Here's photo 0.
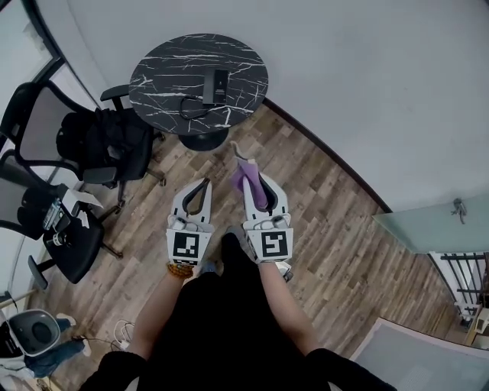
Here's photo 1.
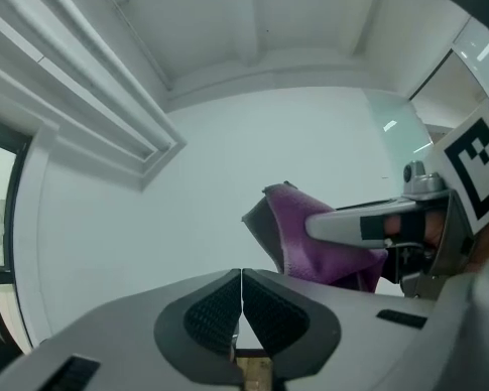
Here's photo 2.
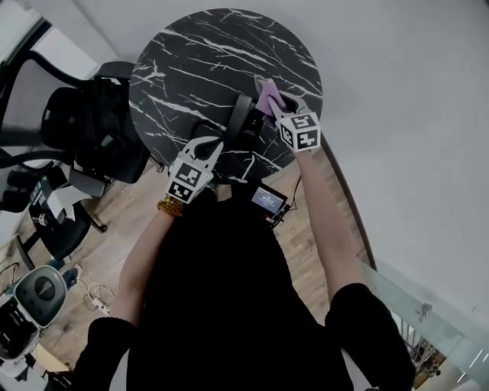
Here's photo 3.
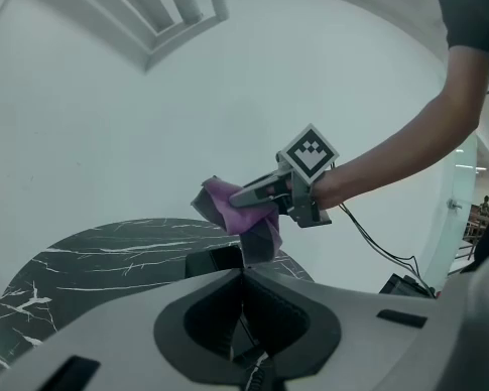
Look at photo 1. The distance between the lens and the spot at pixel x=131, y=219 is 117.4 cm.
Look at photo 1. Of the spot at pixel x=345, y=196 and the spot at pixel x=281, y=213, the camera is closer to the spot at pixel x=281, y=213.
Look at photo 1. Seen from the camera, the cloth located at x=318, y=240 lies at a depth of 14.3 cm.
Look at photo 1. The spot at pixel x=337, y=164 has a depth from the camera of 114.2 cm.
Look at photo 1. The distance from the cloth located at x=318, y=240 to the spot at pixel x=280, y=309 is 9.5 cm.
